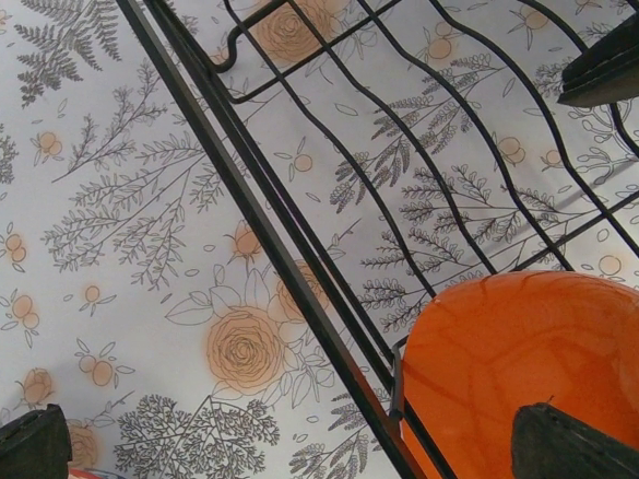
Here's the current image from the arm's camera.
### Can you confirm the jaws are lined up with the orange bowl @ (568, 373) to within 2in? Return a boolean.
false

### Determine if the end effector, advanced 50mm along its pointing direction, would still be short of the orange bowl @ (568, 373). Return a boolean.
false

